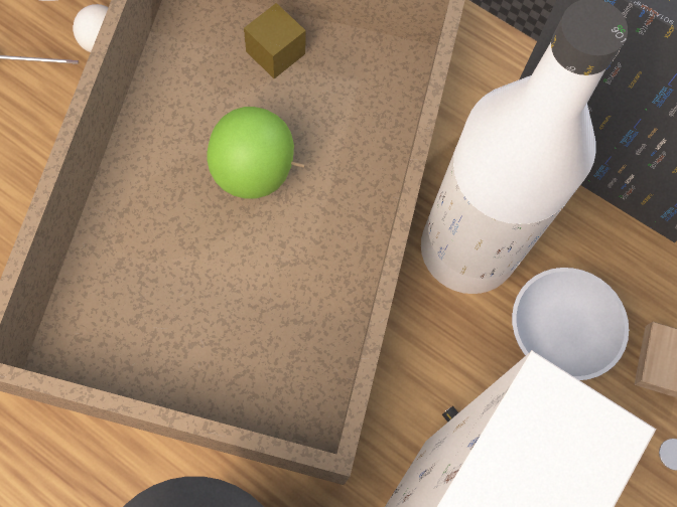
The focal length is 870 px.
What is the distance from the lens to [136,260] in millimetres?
663

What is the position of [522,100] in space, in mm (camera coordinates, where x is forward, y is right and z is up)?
(459, 96, 80)

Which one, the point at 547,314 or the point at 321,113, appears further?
the point at 321,113

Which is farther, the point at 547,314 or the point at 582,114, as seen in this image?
the point at 547,314

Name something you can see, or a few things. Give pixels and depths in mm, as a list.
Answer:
- bowl (571, 322): 662 mm
- bottle (521, 156): 473 mm
- block (275, 40): 691 mm

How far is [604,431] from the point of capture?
33.8 cm

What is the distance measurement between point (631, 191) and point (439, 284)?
0.160m

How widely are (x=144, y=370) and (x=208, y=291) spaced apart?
0.076m

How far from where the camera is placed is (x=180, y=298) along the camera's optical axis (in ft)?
2.149

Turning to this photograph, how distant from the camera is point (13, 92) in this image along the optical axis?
70.9 centimetres

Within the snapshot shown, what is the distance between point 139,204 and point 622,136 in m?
0.363

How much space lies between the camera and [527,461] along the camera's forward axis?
33.3 cm

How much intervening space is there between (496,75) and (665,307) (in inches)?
9.10

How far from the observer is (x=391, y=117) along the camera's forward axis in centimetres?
71.3

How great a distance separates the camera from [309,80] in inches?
28.37

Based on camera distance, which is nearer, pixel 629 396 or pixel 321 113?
pixel 629 396

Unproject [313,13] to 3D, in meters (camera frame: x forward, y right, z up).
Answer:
(0.736, -0.021, 0.204)

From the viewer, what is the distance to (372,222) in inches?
26.86
